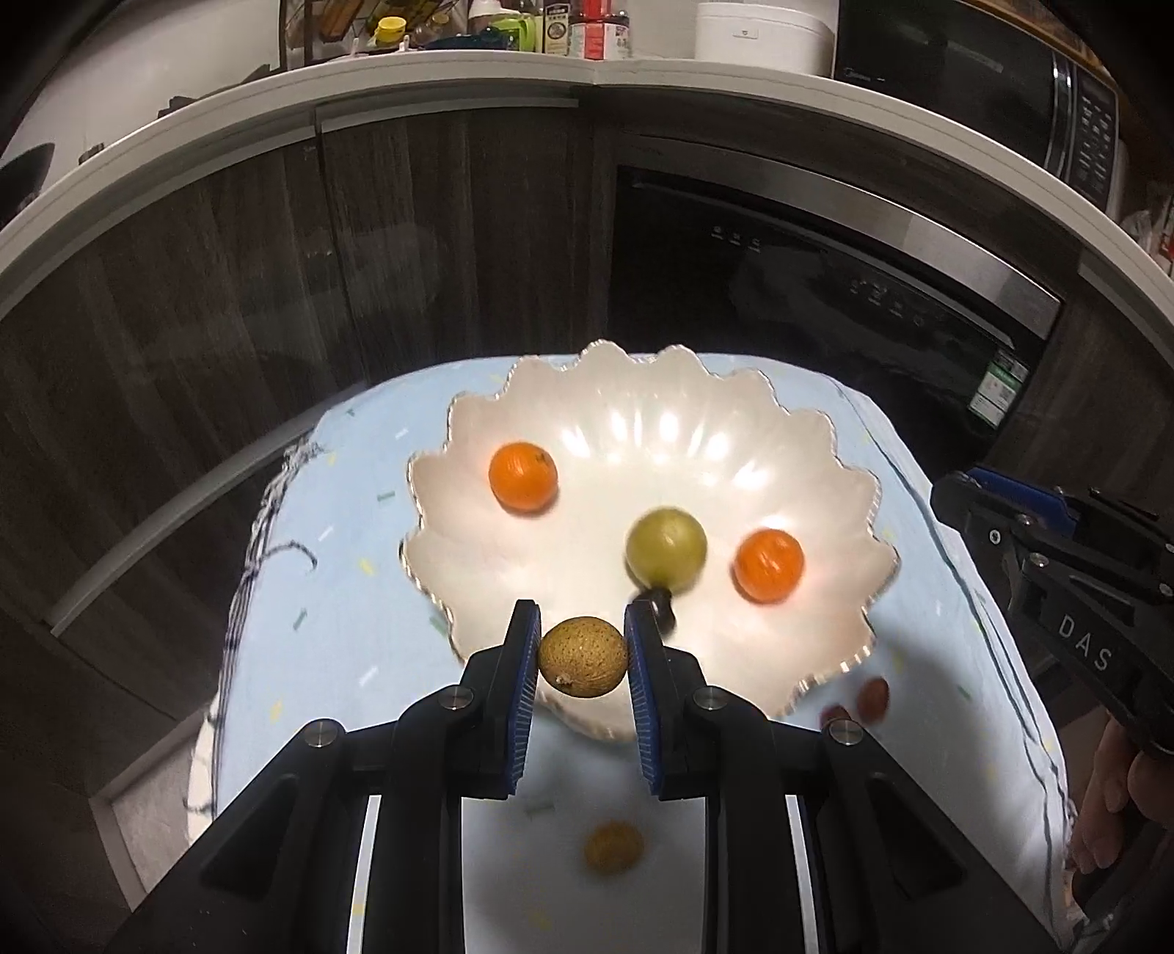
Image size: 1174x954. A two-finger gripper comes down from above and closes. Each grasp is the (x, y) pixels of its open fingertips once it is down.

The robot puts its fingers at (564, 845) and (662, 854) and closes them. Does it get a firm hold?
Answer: Yes

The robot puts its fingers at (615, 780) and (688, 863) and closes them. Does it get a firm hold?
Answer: No

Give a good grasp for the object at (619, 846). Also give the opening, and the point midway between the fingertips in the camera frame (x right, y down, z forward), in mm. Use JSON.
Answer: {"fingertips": [[580, 885], [645, 809]], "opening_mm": 51, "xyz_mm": [15, 163, 168]}

